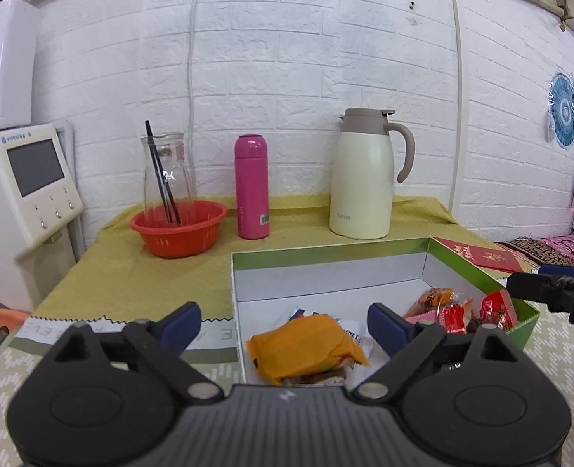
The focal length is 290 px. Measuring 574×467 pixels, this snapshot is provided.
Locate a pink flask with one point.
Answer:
[252,187]

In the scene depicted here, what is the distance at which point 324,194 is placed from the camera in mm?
642

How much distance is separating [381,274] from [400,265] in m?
0.032

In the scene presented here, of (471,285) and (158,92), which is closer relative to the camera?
(471,285)

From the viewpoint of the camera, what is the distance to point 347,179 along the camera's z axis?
54.4cm

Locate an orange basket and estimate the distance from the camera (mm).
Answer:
(180, 230), 429 mm

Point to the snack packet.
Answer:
(307, 345)

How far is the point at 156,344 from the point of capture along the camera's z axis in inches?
3.23

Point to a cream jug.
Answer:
[364, 180]

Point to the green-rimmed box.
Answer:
[374,250]

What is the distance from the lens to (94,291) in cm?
35.0

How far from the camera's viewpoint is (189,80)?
510 millimetres

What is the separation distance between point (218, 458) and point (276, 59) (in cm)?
63.5

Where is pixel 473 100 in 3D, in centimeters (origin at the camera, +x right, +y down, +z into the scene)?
(51.2, -37.0, 61.3)

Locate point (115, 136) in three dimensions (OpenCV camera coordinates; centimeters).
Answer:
(-37.2, -21.1, 52.2)

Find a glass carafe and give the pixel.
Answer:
[167,180]

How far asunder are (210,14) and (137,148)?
32.9 cm

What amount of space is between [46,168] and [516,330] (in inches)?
29.47

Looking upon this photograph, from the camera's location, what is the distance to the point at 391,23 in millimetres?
522

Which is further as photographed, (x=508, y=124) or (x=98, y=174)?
(x=508, y=124)

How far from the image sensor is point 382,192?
54.2 cm

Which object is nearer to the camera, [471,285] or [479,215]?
[471,285]

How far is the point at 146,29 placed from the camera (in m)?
0.450
